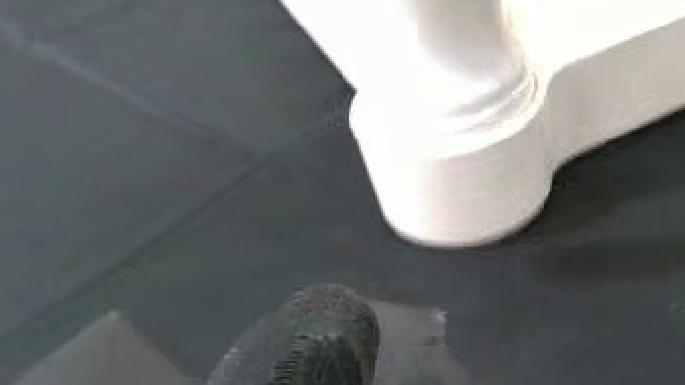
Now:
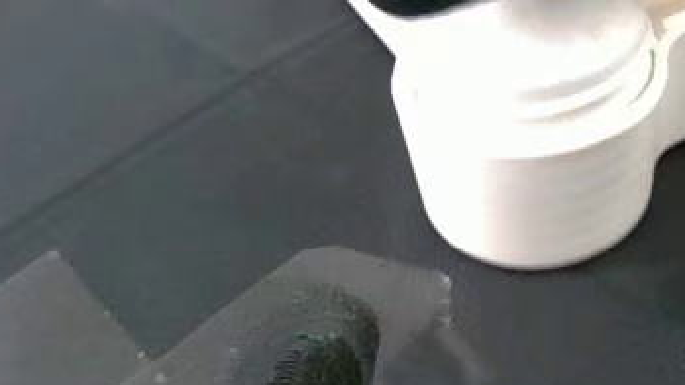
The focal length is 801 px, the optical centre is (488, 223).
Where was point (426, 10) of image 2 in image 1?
moved
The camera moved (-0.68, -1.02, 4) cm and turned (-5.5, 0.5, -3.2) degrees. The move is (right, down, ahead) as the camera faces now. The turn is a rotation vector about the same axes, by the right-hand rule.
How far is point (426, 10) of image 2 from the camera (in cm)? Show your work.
In image 1: it moved, so can't triangulate
Depth: about 10.3 cm
